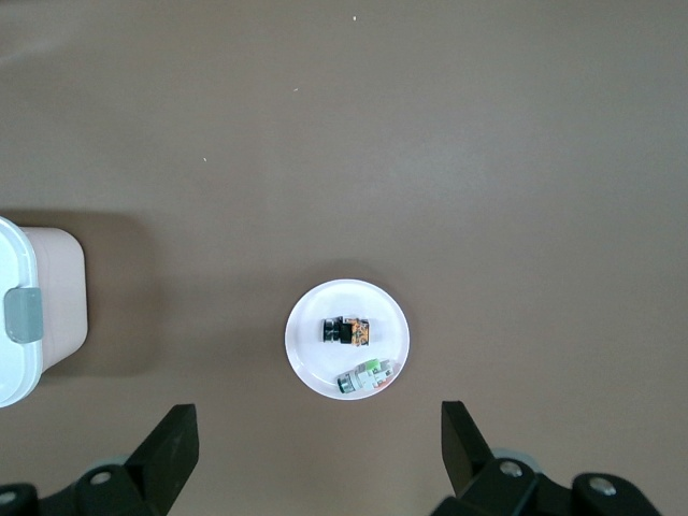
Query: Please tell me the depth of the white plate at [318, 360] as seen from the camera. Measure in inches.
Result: 24.9 inches
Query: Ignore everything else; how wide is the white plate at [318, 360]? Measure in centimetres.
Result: 18.4 centimetres
